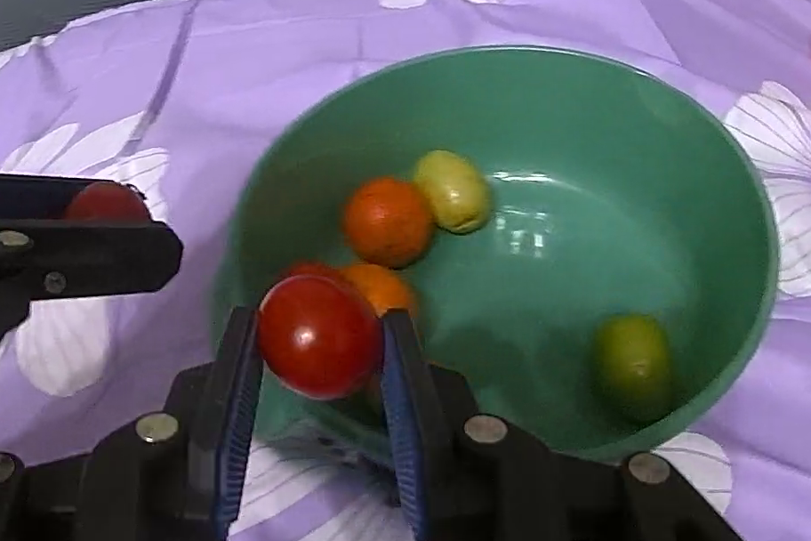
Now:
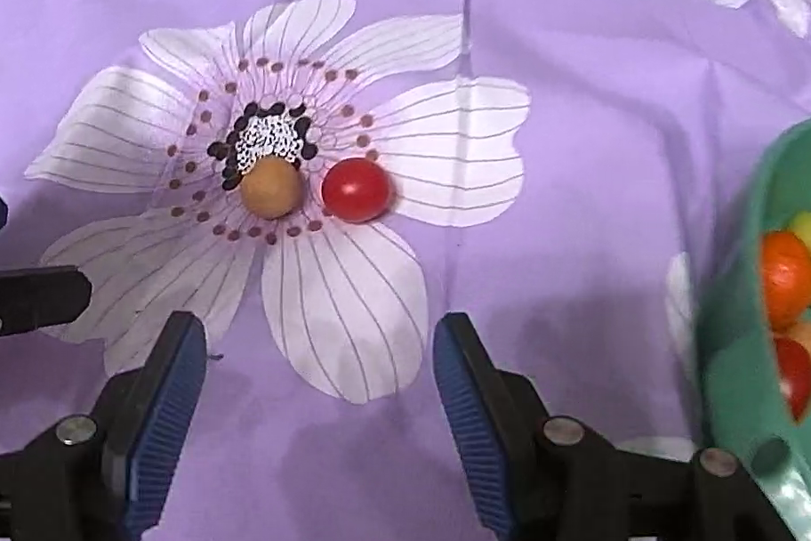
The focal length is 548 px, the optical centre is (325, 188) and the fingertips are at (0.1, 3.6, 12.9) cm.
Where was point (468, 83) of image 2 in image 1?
[127, 160]
